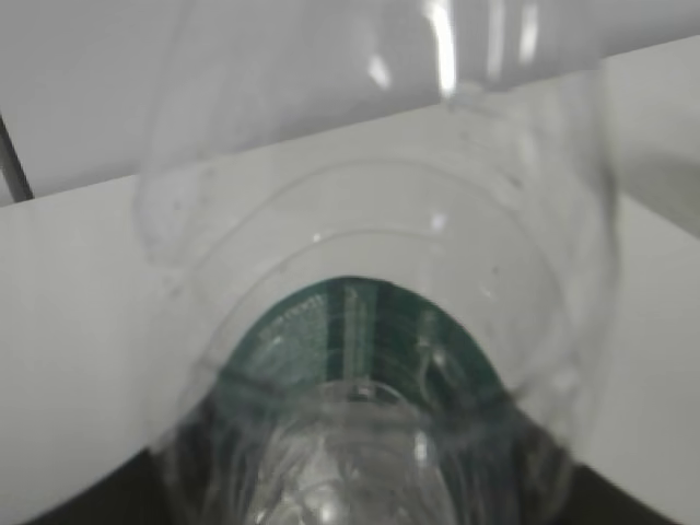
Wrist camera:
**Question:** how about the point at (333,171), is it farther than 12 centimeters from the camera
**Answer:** yep

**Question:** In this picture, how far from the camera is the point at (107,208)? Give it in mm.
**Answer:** approximately 256 millimeters

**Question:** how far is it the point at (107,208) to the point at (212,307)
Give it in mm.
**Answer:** approximately 87 millimeters

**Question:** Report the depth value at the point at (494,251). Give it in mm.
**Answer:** approximately 246 millimeters

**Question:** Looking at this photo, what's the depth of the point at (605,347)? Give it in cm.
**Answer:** approximately 20.1 centimeters

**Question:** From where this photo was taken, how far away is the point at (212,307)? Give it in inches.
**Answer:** approximately 8.3 inches

